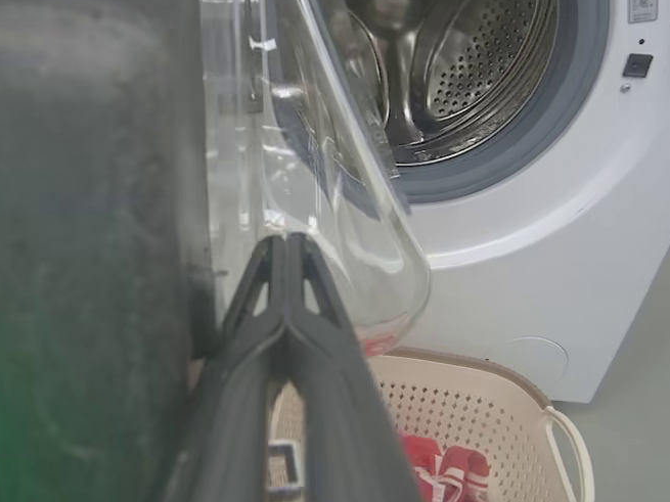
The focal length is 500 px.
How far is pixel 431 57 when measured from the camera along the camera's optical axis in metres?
0.855

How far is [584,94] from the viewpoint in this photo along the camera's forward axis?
51.4 centimetres

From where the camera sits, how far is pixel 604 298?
2.080ft

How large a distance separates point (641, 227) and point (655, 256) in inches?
1.78

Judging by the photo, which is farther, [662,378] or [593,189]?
[662,378]

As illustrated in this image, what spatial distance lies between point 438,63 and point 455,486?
655 millimetres

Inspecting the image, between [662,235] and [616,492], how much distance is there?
12.98 inches

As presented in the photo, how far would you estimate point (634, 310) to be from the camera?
641 mm

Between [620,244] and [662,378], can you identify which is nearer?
[620,244]

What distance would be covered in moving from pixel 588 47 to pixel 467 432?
0.461m

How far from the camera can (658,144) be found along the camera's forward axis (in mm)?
521

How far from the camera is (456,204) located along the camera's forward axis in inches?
23.09

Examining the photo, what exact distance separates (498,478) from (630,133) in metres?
0.418

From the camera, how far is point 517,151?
1.808 ft

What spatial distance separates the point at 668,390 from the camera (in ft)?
2.676

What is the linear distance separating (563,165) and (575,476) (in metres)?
0.403

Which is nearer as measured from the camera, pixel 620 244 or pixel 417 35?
pixel 620 244

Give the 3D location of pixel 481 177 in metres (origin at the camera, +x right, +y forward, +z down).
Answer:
(0.162, 0.569, -0.083)

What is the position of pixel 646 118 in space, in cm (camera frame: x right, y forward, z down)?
(31.7, 52.1, -13.6)

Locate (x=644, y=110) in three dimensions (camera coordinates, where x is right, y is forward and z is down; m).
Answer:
(0.314, 0.518, -0.143)

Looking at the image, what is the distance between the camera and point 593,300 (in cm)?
63.6
